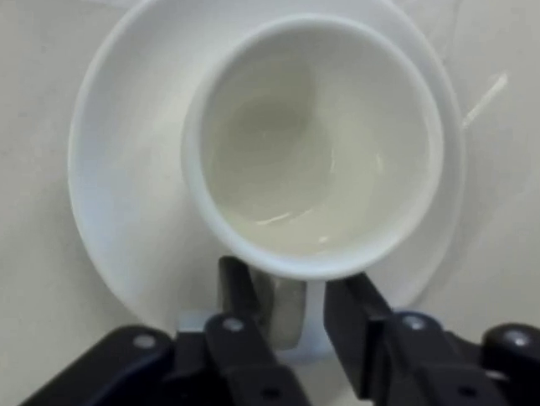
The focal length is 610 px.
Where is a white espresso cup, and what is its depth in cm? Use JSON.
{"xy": [313, 132], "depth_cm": 18.9}
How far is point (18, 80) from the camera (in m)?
0.19
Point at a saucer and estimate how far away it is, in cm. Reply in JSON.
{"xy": [153, 247], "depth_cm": 18.5}
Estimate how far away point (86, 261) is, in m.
0.20
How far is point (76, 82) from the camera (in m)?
0.19
